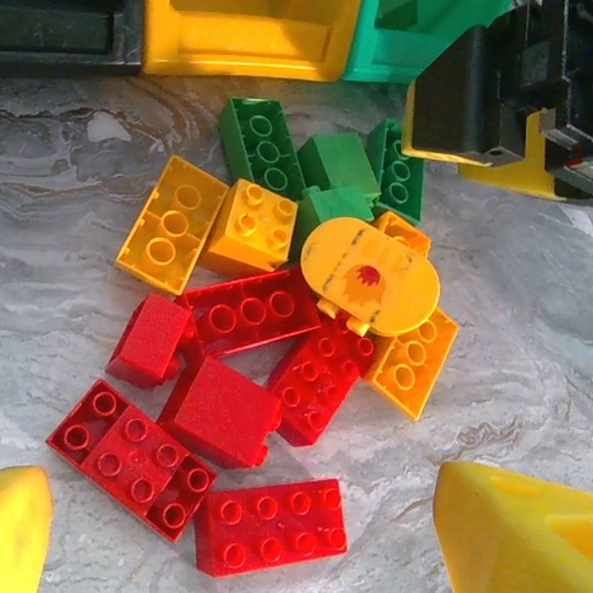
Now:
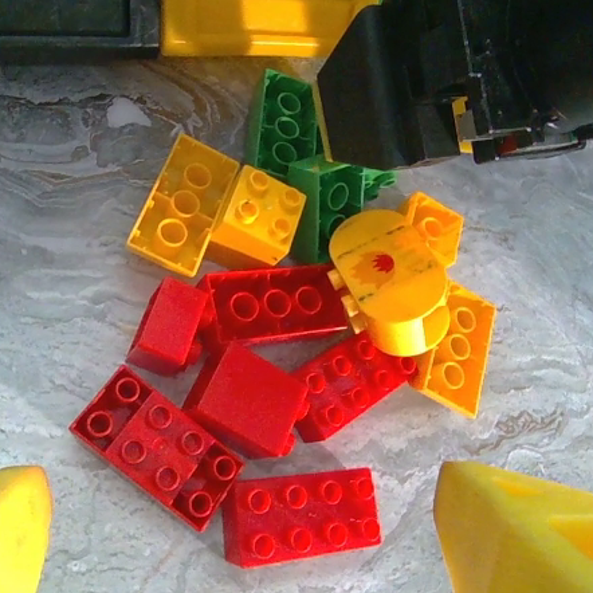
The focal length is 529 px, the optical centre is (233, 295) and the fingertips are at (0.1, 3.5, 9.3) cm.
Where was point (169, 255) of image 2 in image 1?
[156, 273]
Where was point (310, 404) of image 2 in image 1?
[283, 416]
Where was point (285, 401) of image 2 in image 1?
[259, 414]
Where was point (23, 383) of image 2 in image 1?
[0, 395]
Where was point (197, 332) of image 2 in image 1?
[178, 346]
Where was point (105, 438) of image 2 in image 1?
[81, 450]
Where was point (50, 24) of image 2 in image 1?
[33, 40]
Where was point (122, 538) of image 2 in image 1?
[96, 549]
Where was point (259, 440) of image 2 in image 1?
[233, 452]
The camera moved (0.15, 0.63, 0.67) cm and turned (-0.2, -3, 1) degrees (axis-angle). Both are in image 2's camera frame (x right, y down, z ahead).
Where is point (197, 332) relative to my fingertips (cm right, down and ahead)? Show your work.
In image 1: (178, 346)
Lens distortion: small
With the camera's turn undone = (178, 346) rotated by (0.2, 3, -1) degrees = (207, 345)
Shift in y = 345 − 332 = 13 px
Pixels from centre = 345 − 295 = 50 px
Depth = (focal length × move down − pixels from centre × move ahead) ÷ shift = (529 × 0.63 − 50 × 0.67) ÷ 13 = (333.27 − 33.5) ÷ 13 = 299.77 ÷ 13 = 23.1 cm
Right of the camera = (x − centre x) × depth ÷ focal length = (197 − 233) × 23.1 ÷ 529 = -1.6 cm
Down from the camera = (y − centre y) × depth ÷ focal length = (332 − 295) × 23.1 ÷ 529 = 1.6 cm
From the fingertips = (right, down, depth) − fingertips = (-1.6, 1.6, 23.1) − (0.1, 3.5, 9.3) = (-1.7, -1.9, 13.8) cm
If I closed now, would that point be between the fingertips? no
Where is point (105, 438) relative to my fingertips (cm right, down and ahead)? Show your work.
In image 1: (81, 450)
Lens distortion: small, but there's too little parallax to triangulate reliably
Estimated depth ≈ 20.0 cm
Right of the camera = (x − centre x) × depth ÷ focal length = (105 − 233) × 20.0 ÷ 529 = -4.8 cm
Down from the camera = (y − centre y) × depth ÷ focal length = (438 − 295) × 20.0 ÷ 529 = 5.4 cm
From the fingertips = (right, down, depth) − fingertips = (-4.8, 5.4, 20.0) − (0.1, 3.5, 9.3) = (-4.9, 1.9, 10.7) cm
If I closed now, would that point be between the fingertips? no
